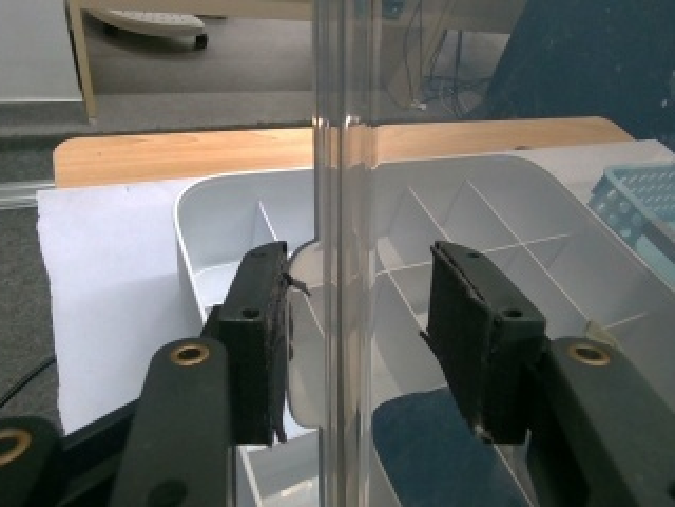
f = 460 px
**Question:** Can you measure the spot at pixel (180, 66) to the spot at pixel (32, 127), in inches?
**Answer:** 23.3in

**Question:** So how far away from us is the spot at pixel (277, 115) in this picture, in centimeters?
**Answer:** 159.6cm

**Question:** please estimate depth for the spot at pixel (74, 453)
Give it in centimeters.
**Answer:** 5.9cm

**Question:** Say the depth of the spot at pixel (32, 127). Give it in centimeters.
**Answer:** 123.9cm

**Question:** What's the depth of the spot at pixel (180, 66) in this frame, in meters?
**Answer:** 1.640m

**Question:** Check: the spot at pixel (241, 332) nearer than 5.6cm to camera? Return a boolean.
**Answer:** false

